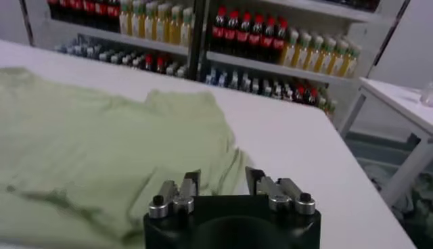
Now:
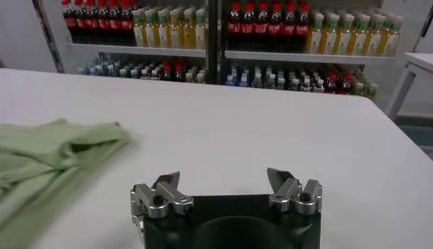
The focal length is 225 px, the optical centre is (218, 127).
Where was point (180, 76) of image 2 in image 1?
[160, 70]
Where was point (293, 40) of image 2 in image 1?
[269, 52]
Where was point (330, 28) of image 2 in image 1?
[303, 46]
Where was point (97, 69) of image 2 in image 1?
[75, 50]
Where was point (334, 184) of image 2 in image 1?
[284, 172]
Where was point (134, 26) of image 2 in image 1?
[120, 14]
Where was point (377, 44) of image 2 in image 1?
[340, 67]
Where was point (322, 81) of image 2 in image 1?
[291, 92]
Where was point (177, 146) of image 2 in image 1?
[159, 130]
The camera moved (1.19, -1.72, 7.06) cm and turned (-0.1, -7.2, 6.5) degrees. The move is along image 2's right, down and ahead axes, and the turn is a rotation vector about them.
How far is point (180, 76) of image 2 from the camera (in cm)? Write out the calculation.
Same point in image 1: (160, 70)
Lens distortion: small
Without the rotation = (160, 70) rotated by (0.1, 7.2, -6.5) degrees = (183, 76)
Disparity in x = 183 - 180 = 3 px, too small to triangulate
Estimated depth ≈ 136.0 cm
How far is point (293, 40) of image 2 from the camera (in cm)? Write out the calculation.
Same point in image 1: (269, 52)
Lens distortion: small
Without the rotation = (269, 52) rotated by (0.1, 7.2, -6.5) degrees = (290, 42)
Disparity in x = 290 - 293 = -3 px, too small to triangulate
Estimated depth ≈ 120.1 cm
